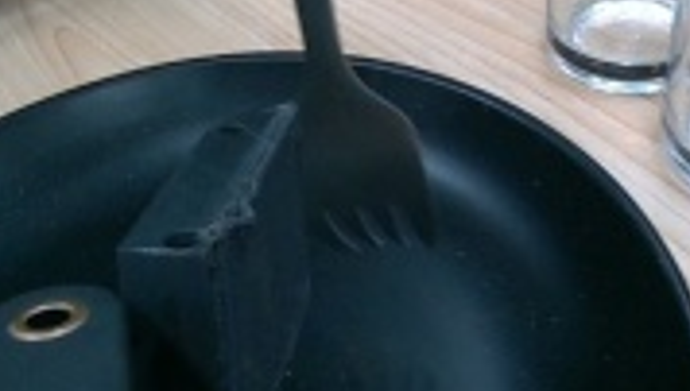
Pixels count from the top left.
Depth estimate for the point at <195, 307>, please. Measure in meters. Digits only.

0.074

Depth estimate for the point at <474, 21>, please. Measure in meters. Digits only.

0.313

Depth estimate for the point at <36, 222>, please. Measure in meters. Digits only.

0.233

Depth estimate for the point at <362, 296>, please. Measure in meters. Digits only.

0.204

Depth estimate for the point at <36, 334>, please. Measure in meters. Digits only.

0.070

